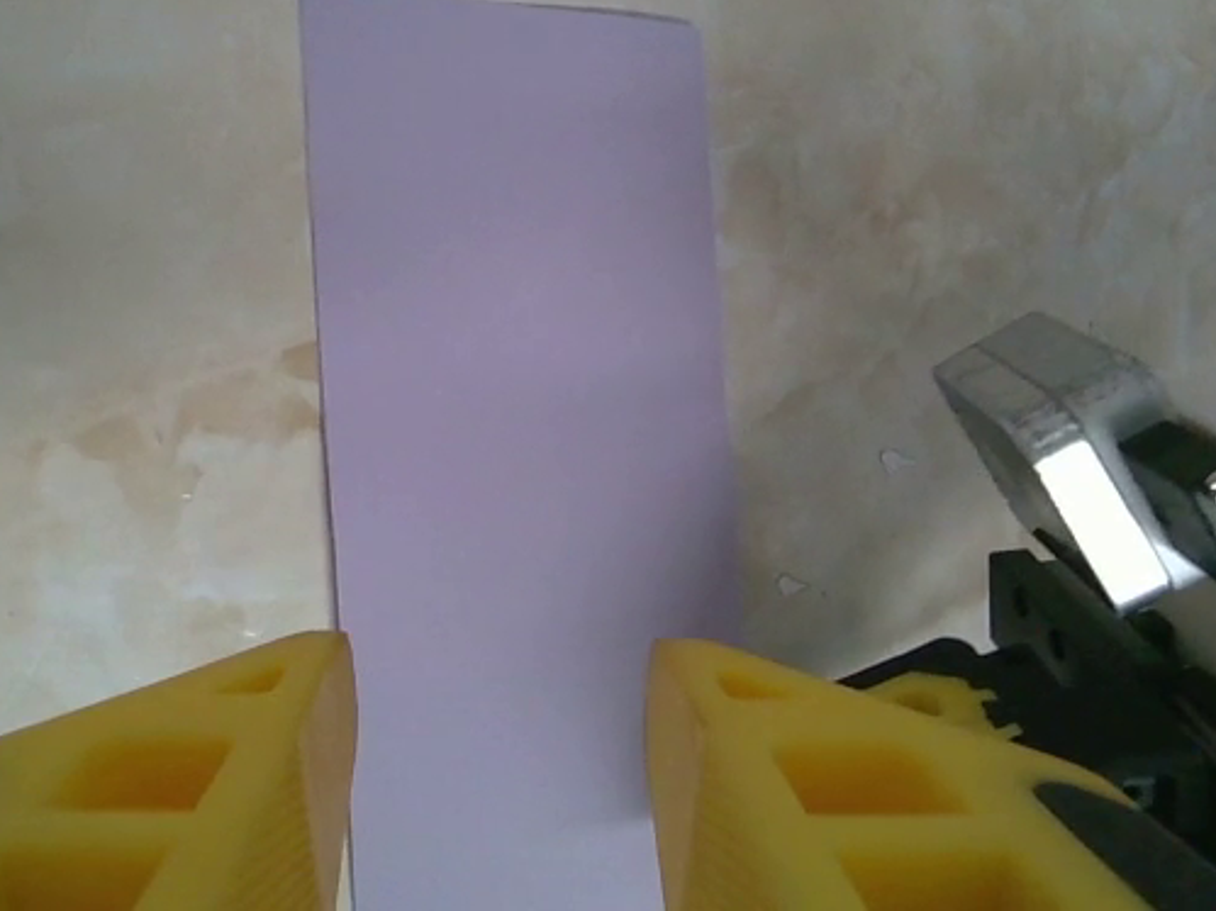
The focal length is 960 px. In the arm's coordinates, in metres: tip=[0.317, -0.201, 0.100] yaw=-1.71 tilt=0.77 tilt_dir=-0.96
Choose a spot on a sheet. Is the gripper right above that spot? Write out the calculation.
Sheet: at (510, 351)
Going straight down, the gripper lands at: (212, 548)
Error right in the image ≈ 0.060 m
Error up in the image ≈ 0.036 m
Image right, in the arm's axes = (cos(yaw), sin(yaw)) = (cos(-1.71), sin(-1.71)) = (-0.139, -0.990)
Image up, in the arm's axes = (-sin(yaw), cos(yaw)) = (0.990, -0.139)
Move = error right * image right + error up * image up = 0.060 * (-0.139, -0.990) + 0.036 * (0.990, -0.139) = (0.027, -0.064) m
New position = tip + move = (0.317, -0.201) + (0.027, -0.064) = (0.344, -0.265) m
Distance to move = sqrt(0.027^2 + (-0.064)^2) = 0.069 m
Lined up (within 0.02 m)? 0.069 >= 0.02, so no
